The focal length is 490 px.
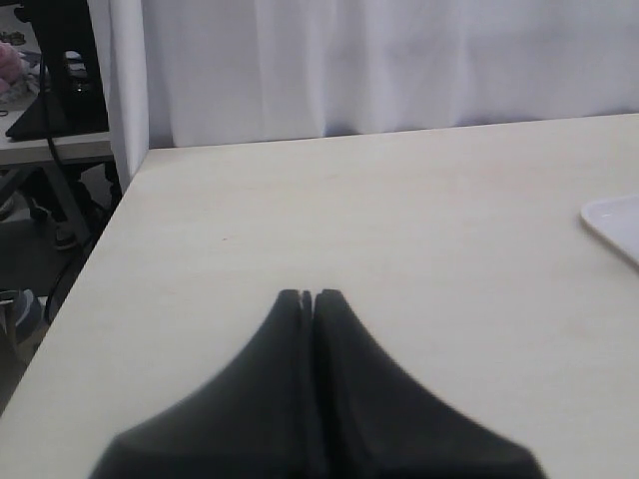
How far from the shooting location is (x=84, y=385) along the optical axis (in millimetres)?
349

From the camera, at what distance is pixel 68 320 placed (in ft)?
1.334

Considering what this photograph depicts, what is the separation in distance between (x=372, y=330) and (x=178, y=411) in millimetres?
322

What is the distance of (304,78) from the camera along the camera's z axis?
626 mm

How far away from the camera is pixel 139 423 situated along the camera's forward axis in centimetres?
32.0

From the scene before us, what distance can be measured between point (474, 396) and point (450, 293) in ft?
0.323

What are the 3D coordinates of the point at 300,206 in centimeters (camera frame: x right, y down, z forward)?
(-1.9, -1.2, 53.2)

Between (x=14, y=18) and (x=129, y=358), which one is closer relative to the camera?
(x=129, y=358)

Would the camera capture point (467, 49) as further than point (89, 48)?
No

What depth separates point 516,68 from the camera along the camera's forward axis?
63.9cm

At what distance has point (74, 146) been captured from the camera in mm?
725

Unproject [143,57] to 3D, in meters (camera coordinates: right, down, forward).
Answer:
(-0.210, -0.193, 0.598)

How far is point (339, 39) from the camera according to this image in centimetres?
60.8

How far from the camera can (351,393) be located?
72 mm

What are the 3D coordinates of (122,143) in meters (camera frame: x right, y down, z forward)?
(-0.251, -0.095, 0.637)

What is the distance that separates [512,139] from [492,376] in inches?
15.43

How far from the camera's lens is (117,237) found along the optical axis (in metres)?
0.506

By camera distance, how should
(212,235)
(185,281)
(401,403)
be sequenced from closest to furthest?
(401,403) < (185,281) < (212,235)

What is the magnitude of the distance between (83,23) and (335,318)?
0.736m

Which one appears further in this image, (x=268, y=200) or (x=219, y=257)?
(x=268, y=200)

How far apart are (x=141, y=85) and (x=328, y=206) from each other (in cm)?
28.8

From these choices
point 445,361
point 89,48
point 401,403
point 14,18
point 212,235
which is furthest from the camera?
point 14,18

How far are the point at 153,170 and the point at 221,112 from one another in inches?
4.56
